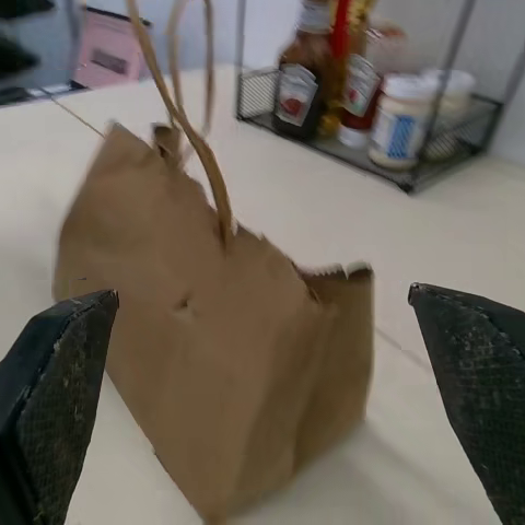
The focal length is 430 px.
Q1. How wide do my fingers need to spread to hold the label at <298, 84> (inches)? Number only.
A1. 1.8

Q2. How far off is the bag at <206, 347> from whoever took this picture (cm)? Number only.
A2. 18.6

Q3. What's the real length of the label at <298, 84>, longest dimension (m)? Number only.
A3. 0.070

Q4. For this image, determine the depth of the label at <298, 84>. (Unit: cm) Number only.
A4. 54.0

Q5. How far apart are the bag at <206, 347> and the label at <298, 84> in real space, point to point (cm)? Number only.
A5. 45.1

